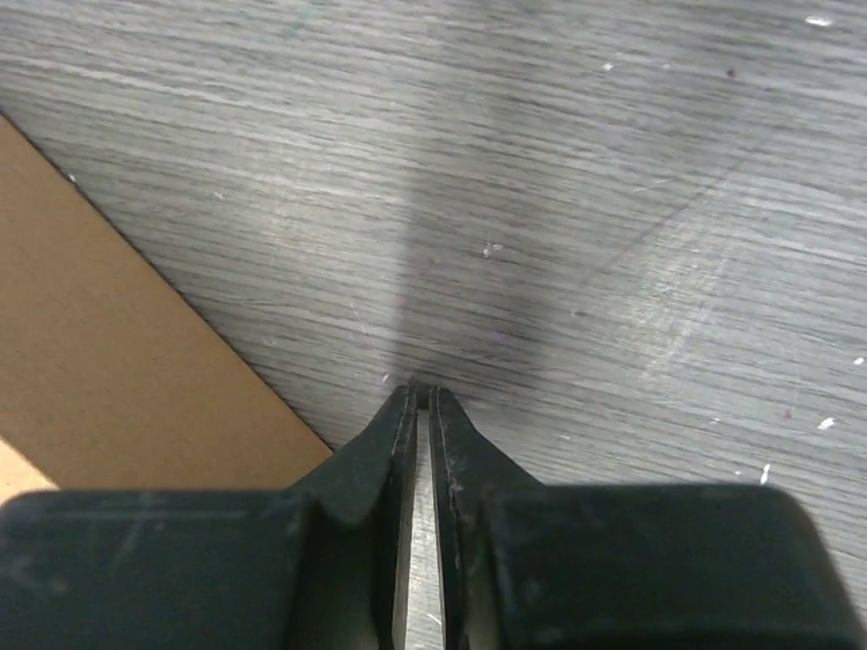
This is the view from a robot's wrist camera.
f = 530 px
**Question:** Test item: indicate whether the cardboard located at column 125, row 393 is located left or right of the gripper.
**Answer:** The cardboard located at column 125, row 393? left.

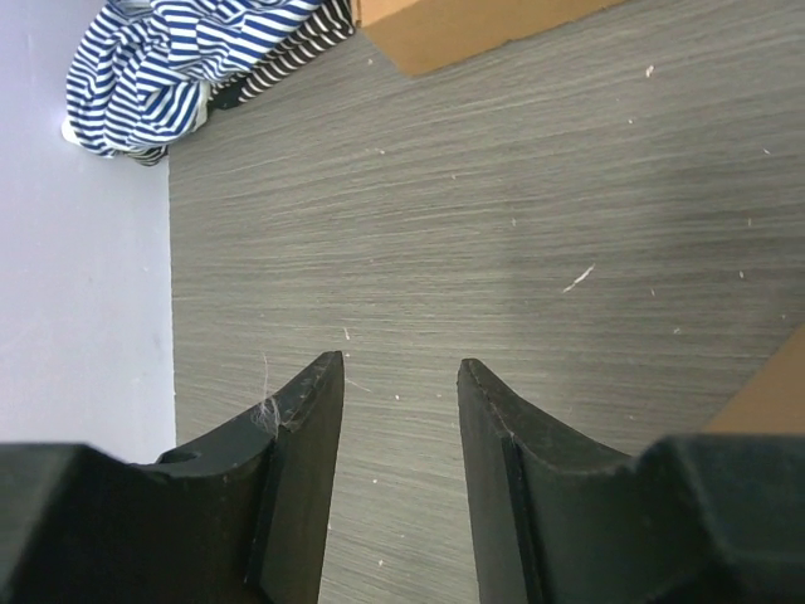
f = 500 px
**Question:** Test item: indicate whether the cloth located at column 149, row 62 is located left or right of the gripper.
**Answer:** The cloth located at column 149, row 62? left.

